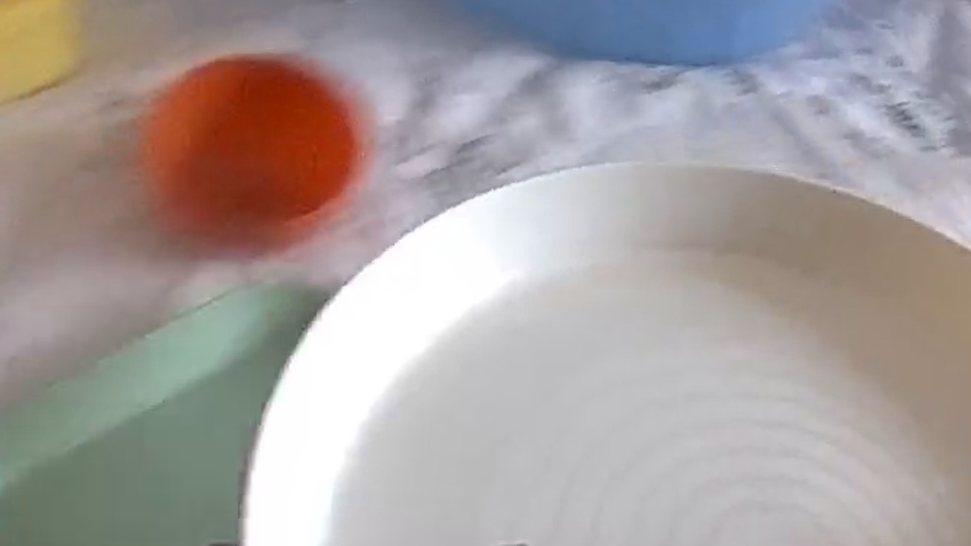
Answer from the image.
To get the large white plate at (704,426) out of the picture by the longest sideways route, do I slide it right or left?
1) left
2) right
1) left
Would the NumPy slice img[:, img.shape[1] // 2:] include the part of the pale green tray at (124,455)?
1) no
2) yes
1) no
